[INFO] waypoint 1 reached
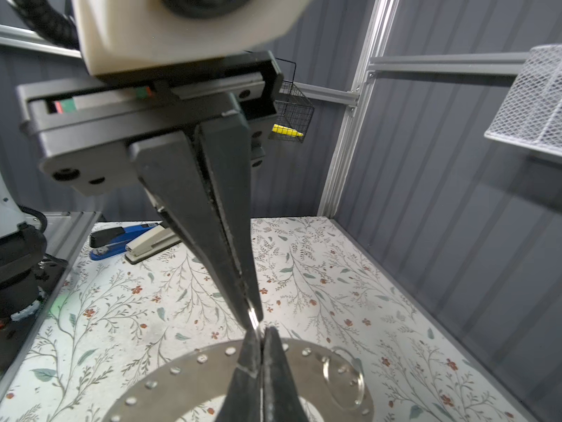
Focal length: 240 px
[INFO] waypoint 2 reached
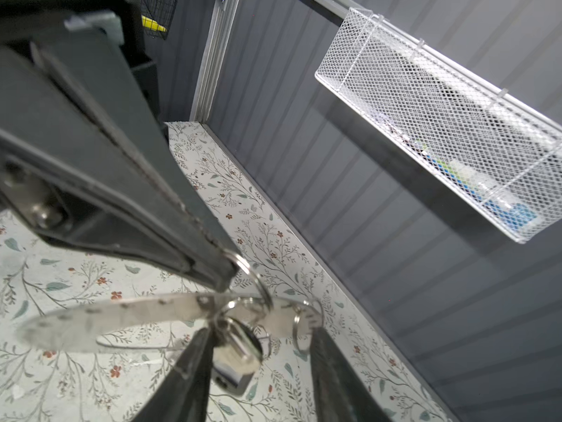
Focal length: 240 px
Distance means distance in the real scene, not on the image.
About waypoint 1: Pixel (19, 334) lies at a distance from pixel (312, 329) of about forty-six centimetres.
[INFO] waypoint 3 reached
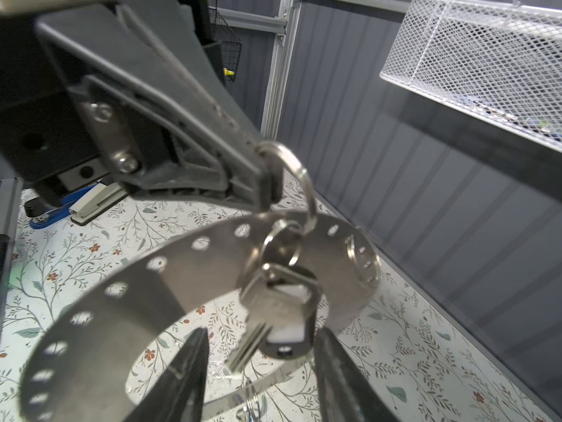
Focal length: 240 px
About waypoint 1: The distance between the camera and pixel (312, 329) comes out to forty-five centimetres.
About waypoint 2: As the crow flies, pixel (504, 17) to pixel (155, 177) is fifty-three centimetres.
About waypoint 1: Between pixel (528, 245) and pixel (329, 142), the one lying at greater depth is pixel (329, 142).
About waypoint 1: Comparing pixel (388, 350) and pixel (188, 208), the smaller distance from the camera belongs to pixel (188, 208).
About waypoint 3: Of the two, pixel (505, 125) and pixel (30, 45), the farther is pixel (505, 125).
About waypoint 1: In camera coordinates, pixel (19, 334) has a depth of thirty-two centimetres.
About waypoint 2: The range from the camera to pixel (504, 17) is thirty-seven centimetres.
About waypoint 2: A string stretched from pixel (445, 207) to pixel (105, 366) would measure sixty-two centimetres.
